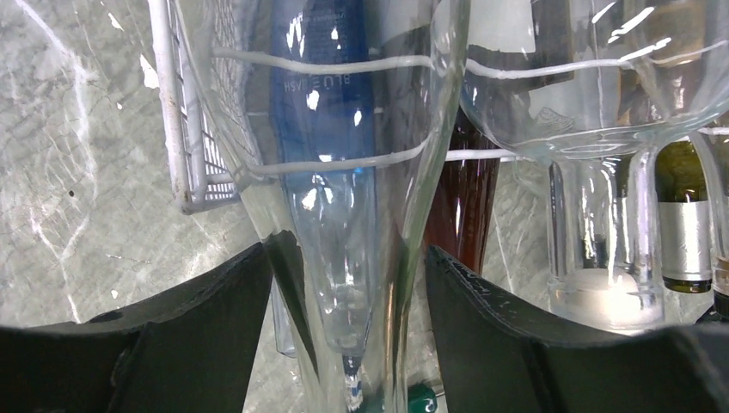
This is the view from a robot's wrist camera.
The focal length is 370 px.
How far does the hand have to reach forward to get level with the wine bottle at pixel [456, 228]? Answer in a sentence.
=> The forward distance from the fingertips along the tool axis to the wine bottle at pixel [456, 228] is 53 millimetres.
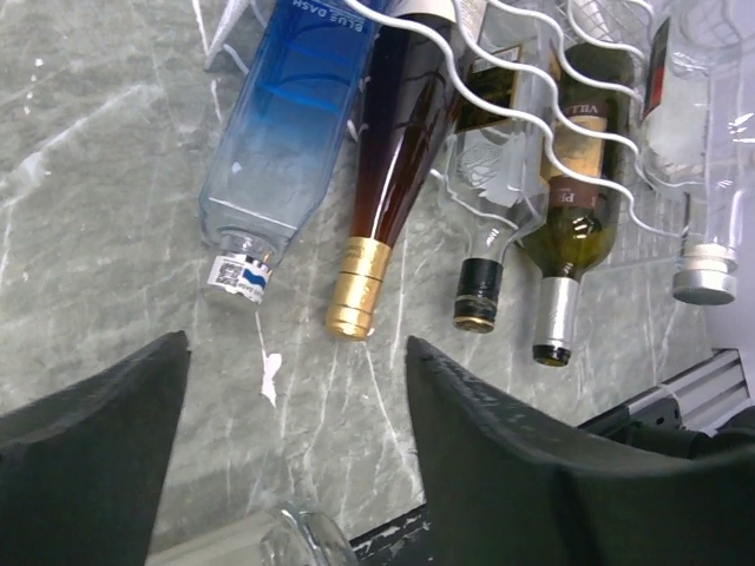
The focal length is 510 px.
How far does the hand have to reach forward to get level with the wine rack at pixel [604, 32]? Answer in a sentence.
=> The forward distance from the fingertips along the tool axis to the wine rack at pixel [604, 32] is 324 millimetres.
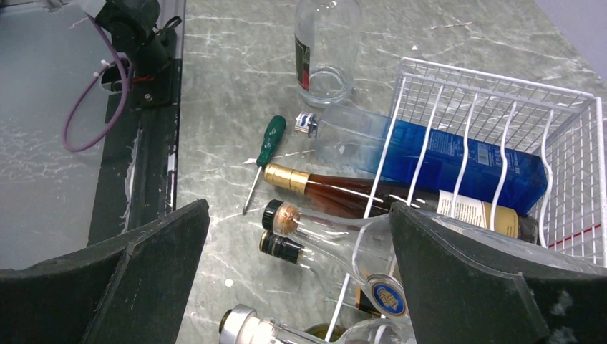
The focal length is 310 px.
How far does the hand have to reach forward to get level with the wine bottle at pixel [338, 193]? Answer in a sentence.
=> The forward distance from the fingertips along the tool axis to the wine bottle at pixel [338, 193] is 147 millimetres.
